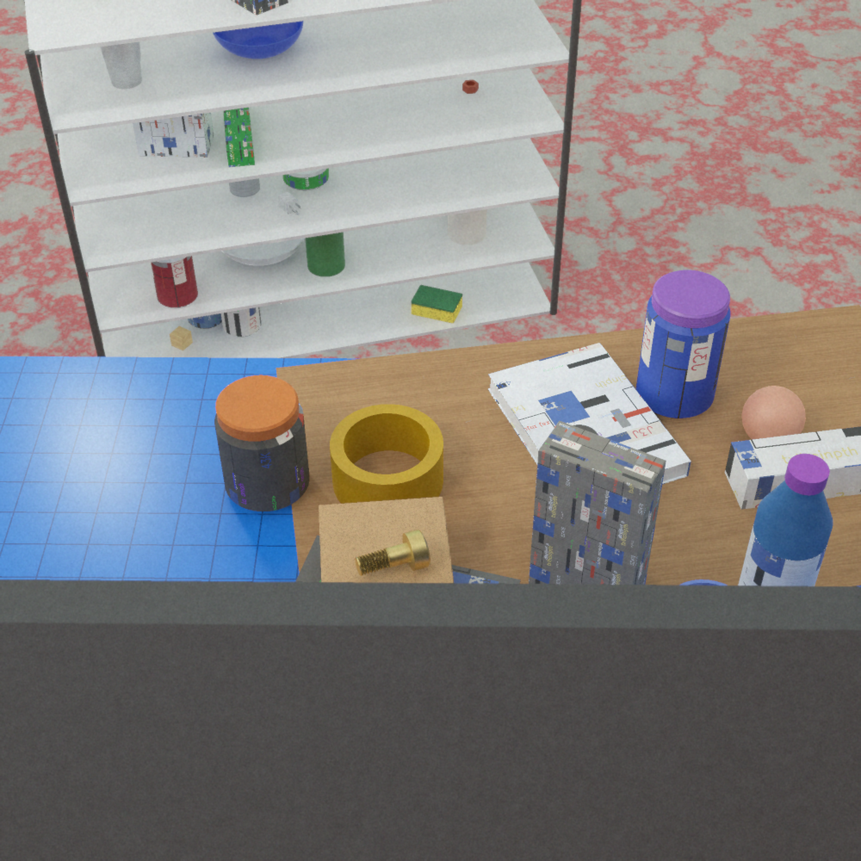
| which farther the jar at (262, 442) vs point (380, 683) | jar at (262, 442) |
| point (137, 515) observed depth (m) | 1.177 |
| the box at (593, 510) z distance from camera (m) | 0.981 |
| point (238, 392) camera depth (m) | 1.138 |
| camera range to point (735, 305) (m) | 2.625 |
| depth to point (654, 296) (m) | 1.192 |
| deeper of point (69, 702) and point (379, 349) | point (379, 349) |
